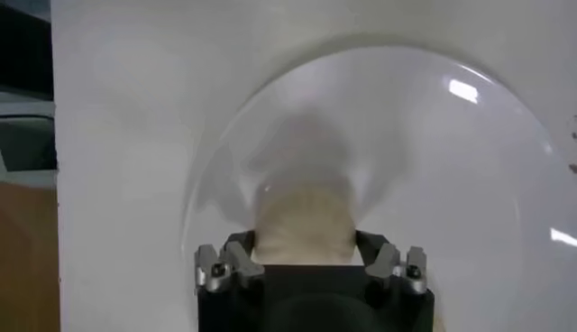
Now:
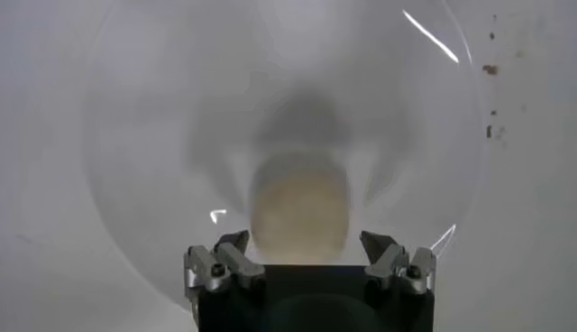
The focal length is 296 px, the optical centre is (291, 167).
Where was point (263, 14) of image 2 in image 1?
[353, 135]
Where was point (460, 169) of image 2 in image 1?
[555, 275]
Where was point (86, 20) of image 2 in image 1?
[186, 147]
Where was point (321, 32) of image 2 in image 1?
[409, 148]
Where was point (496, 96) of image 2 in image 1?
out of view
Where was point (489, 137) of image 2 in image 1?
out of view
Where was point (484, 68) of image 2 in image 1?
[572, 171]
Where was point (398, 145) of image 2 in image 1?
[488, 254]
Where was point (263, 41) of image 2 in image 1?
[353, 160]
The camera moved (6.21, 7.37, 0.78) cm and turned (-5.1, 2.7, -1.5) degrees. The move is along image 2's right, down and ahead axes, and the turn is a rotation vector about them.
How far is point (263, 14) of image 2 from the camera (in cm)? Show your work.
In image 1: (353, 135)
Lens distortion: small
Corrected for the turn = (353, 135) rotated by (5.1, -2.7, 1.5) degrees = (340, 110)
Shift in y = 110 − 14 = 96 px
Pixels from centre = 110 − 167 = -57 px
Depth = (focal length × move down − pixels from centre × move ahead) ÷ shift = (296 × 7.37 − (-57) × 0.78) ÷ 96 = (2181.52 − (-44.46)) ÷ 96 = 2225.98 ÷ 96 = 23.2 cm
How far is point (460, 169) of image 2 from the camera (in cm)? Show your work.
In image 1: (555, 275)
Lens distortion: small
Corrected for the turn = (555, 275) rotated by (5.1, -2.7, 1.5) degrees = (522, 249)
Shift in y = 249 − 169 = 80 px
Pixels from centre = 249 − 167 = 82 px
Depth = (focal length × move down − pixels from centre × move ahead) ÷ shift = (296 × 7.37 − 82 × 0.78) ÷ 80 = (2181.52 − 63.96) ÷ 80 = 2117.56 ÷ 80 = 26.5 cm
